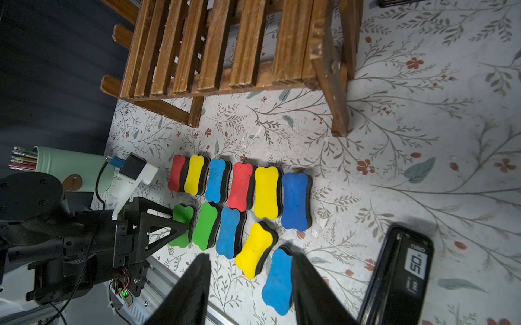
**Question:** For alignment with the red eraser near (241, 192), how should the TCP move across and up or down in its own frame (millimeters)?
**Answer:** 19 mm to the left, 85 mm down

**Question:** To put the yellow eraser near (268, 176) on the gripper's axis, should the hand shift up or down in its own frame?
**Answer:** down

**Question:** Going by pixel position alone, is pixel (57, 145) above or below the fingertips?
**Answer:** above

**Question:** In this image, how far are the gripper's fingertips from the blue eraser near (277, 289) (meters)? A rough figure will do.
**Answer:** about 0.18 m

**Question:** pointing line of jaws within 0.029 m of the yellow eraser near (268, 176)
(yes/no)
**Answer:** no

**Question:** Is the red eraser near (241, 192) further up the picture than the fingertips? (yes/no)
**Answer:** yes

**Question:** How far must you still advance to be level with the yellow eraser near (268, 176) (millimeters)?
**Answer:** about 170 mm

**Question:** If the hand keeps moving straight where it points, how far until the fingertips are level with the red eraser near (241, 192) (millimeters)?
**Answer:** about 175 mm

